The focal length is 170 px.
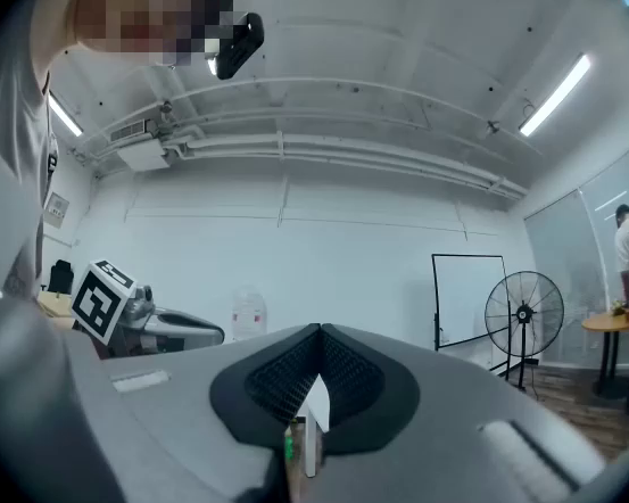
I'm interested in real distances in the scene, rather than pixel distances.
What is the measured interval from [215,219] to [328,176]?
147.0cm

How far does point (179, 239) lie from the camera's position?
1802 millimetres

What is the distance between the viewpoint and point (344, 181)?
6.686ft

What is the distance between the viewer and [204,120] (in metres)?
1.569

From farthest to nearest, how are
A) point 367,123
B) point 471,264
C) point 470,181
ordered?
point 367,123, point 470,181, point 471,264

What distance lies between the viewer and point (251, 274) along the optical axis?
1702 mm

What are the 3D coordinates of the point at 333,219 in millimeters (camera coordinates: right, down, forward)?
(214, -362, 1881)

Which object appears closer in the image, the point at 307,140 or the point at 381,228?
the point at 307,140

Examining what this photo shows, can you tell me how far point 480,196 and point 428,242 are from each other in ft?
5.278

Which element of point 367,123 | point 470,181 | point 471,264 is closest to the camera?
point 471,264

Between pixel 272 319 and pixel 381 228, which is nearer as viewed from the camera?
pixel 272 319

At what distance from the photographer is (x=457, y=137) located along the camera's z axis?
1542 millimetres

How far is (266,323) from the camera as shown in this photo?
1.574 metres

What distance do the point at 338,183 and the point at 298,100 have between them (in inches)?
49.23

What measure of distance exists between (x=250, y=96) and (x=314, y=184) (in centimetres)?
146.0

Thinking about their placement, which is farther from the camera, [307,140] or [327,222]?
[327,222]

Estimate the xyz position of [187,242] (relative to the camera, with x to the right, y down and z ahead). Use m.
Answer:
(-1.505, -0.084, 1.792)

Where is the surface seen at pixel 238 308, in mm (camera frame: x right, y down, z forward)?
(-648, 490, 1379)

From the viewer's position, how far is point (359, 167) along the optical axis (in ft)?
6.928

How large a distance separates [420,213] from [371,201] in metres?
0.664

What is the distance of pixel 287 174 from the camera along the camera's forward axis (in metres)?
2.035

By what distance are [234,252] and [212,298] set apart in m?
0.539

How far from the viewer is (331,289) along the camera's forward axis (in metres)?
1.665
